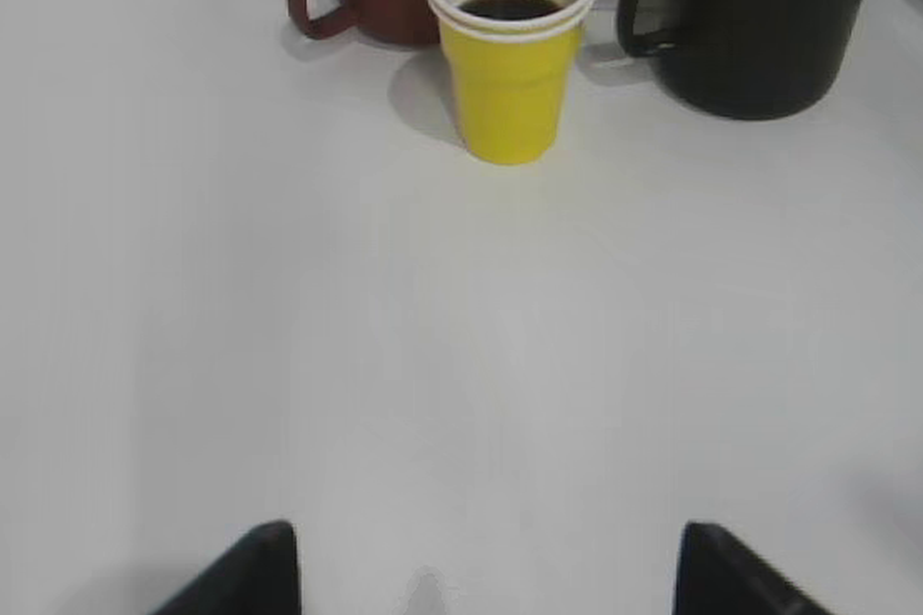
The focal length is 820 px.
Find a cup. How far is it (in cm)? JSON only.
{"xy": [752, 55], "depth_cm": 37.9}
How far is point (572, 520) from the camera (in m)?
0.290
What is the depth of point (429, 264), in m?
0.362
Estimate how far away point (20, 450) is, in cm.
31.6
